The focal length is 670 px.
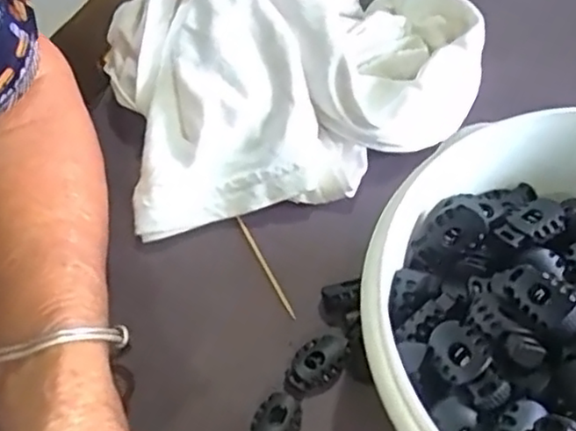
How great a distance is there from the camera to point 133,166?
1.160 ft

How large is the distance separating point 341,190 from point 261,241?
44 millimetres

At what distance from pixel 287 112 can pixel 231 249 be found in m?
0.069

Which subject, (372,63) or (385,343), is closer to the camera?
(385,343)

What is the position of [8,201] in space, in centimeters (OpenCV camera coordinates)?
(-11.0, -0.6, 26.9)

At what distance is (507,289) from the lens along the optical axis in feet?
0.716

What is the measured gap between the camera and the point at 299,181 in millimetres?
310

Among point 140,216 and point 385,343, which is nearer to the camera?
point 385,343

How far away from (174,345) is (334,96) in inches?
5.17

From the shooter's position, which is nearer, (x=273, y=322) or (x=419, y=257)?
(x=419, y=257)

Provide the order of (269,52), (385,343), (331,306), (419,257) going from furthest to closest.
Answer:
(269,52), (331,306), (419,257), (385,343)

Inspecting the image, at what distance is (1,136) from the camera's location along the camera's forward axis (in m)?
0.287

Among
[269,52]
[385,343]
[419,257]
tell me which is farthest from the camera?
[269,52]

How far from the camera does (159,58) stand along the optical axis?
0.327 meters

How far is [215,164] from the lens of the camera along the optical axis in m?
0.313

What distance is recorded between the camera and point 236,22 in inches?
12.55

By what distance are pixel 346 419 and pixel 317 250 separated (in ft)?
0.254

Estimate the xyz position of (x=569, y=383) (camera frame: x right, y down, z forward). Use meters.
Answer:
(0.082, 0.049, 0.195)

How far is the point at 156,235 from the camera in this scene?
309 millimetres

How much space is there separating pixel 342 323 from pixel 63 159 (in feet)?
0.447

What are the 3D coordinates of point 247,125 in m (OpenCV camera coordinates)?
(-0.019, -0.042, 0.312)

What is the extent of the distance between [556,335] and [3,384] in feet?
0.598

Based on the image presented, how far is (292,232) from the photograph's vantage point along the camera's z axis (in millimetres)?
317
